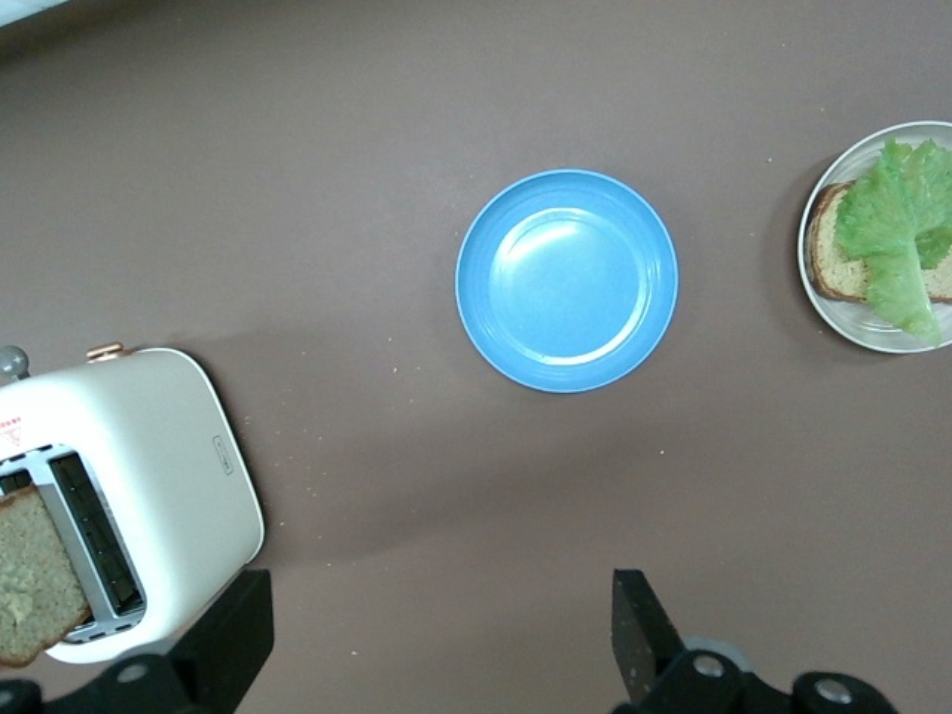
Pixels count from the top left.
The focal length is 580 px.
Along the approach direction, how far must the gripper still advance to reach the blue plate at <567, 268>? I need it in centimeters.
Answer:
38.0
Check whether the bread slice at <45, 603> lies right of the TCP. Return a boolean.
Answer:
False
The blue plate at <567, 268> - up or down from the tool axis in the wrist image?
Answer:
up
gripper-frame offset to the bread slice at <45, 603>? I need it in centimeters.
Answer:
left: 29.7 / down: 12.7 / forward: 22.8
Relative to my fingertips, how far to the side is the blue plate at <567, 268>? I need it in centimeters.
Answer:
right: 8.9
